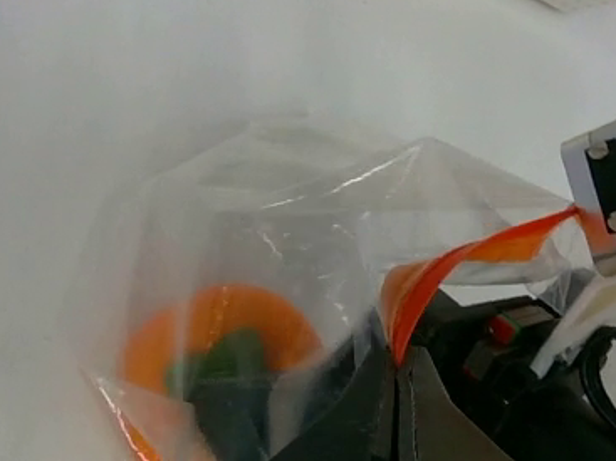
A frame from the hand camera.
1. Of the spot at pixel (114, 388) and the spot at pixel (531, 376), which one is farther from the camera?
spot at pixel (114, 388)
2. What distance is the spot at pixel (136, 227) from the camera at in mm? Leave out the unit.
298
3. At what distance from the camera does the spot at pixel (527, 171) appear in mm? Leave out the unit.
435
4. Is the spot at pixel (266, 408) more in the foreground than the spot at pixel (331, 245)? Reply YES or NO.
YES
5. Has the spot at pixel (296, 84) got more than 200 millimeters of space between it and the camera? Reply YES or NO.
YES
